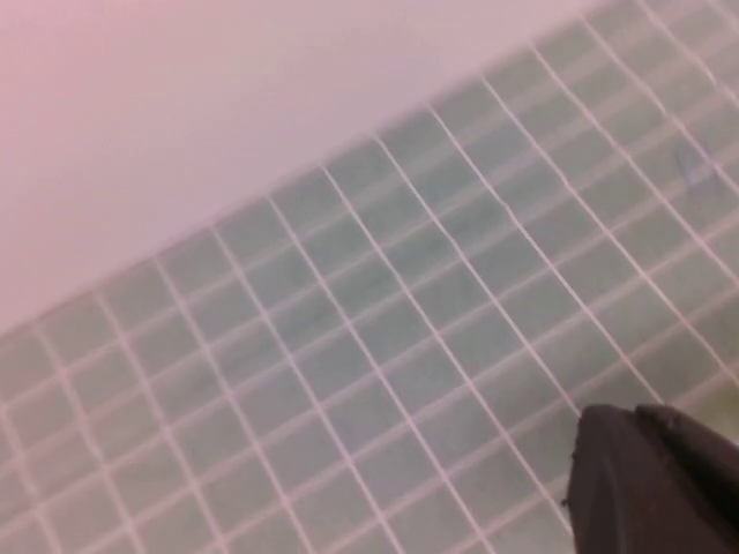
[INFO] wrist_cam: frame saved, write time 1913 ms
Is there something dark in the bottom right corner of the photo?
Yes, there is
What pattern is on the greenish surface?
It has a grid of pale crossing lines.
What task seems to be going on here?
Can't tell; no clear task is visible
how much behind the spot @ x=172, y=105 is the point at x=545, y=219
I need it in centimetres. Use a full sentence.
Behind the spot @ x=172, y=105, at a greater camera distance, sits the point at x=545, y=219, by 7.5 cm.
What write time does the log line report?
The log line reports a write time of 1913 ms.
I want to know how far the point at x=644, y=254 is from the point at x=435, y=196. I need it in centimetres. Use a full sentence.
The distance separating the point at x=644, y=254 and the point at x=435, y=196 is roughly 15.2 cm.
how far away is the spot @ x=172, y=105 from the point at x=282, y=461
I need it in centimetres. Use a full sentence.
The direct distance between the point at x=282, y=461 and the spot @ x=172, y=105 works out to 23.7 cm.
